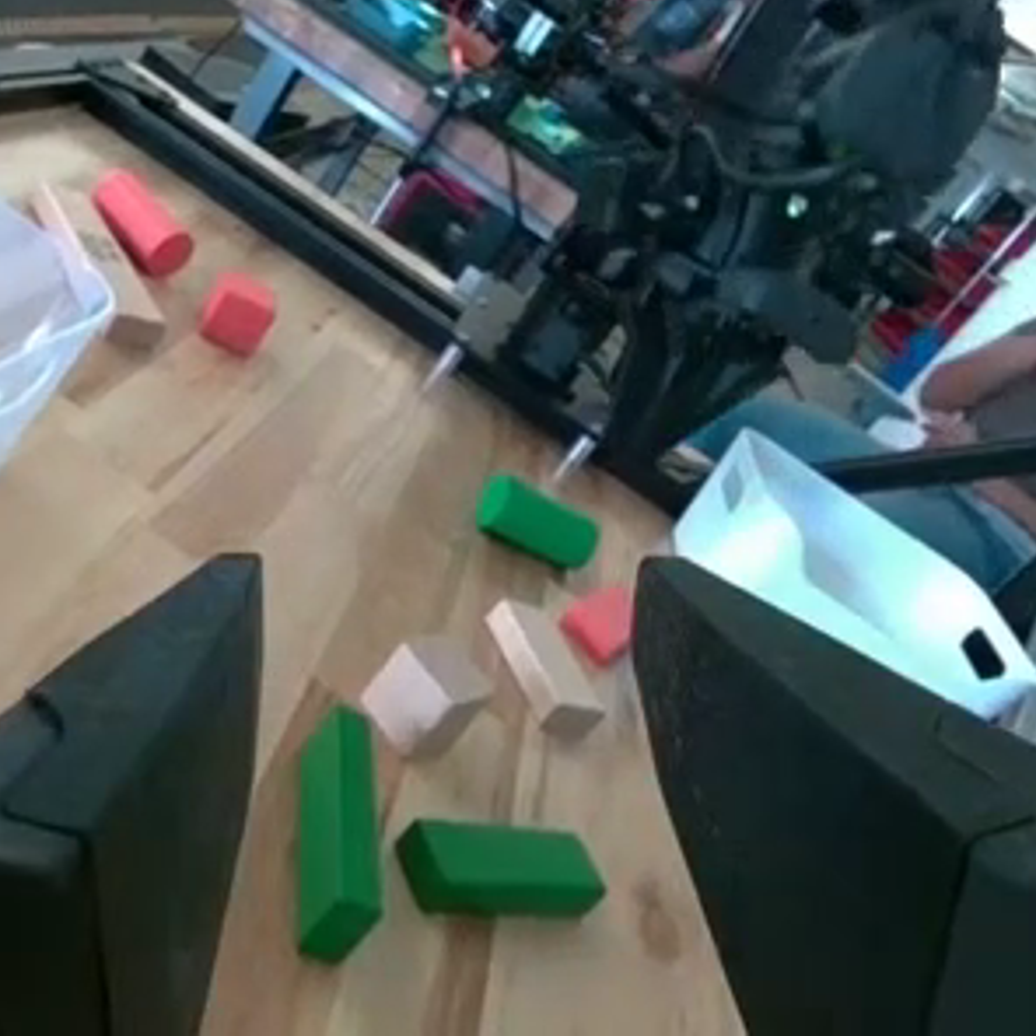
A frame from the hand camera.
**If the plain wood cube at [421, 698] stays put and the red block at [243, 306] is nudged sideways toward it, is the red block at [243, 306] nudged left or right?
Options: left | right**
right

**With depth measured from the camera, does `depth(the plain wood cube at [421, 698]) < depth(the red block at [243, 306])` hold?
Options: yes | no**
yes

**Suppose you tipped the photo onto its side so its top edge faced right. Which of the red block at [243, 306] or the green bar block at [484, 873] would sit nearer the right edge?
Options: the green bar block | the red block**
the red block

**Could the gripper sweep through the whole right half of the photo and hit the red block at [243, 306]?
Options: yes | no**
no

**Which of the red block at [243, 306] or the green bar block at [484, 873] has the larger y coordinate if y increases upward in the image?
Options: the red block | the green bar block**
the red block

